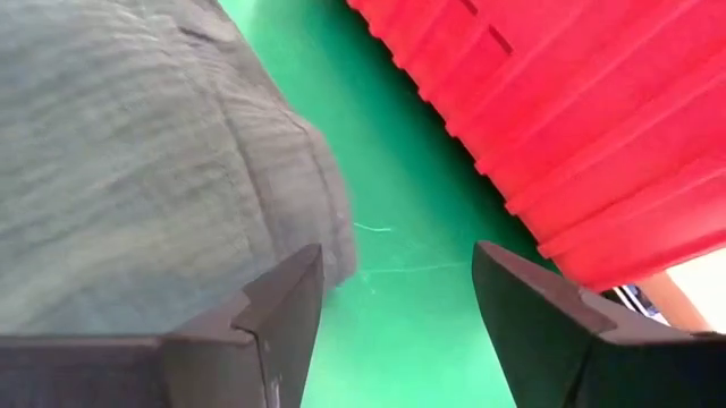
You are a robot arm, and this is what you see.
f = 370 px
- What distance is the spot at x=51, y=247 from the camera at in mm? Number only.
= 102
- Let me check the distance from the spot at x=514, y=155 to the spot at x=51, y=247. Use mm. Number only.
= 227
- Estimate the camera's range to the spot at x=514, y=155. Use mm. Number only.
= 230
